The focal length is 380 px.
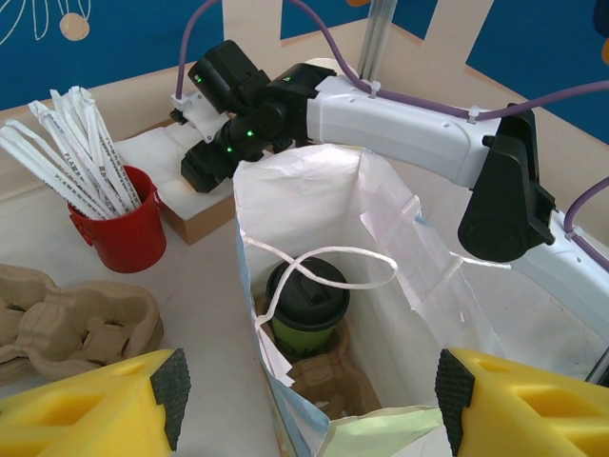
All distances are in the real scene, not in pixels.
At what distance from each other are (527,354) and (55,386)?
1.888 ft

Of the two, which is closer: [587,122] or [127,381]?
[127,381]

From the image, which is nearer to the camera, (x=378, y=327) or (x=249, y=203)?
(x=249, y=203)

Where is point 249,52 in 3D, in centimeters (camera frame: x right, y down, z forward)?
(-10.5, -33.3, 70.9)

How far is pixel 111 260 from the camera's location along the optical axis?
49.3 centimetres

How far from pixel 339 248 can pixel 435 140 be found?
0.132 m

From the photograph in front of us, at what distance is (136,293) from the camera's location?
40.6 cm

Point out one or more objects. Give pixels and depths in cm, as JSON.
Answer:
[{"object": "white paper bag", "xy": [400, 239], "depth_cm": 30.3}, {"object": "cardboard cup carrier", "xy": [323, 377], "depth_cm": 41.5}, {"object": "takeout coffee", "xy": [306, 304], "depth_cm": 37.3}]

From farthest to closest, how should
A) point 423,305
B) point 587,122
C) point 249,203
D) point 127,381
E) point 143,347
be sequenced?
1. point 587,122
2. point 143,347
3. point 249,203
4. point 423,305
5. point 127,381

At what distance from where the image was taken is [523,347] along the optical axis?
51.0 cm

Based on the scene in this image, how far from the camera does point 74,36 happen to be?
0.509 meters

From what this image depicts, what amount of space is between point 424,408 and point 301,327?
0.190m

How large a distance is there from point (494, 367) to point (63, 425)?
0.272 ft

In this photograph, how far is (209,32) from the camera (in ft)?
2.068

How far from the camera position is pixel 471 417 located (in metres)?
0.076

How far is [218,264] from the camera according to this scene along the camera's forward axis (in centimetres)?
54.3

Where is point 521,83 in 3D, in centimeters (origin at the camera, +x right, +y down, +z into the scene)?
(40.6, -27.1, 69.4)

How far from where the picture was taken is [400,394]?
1.168 ft
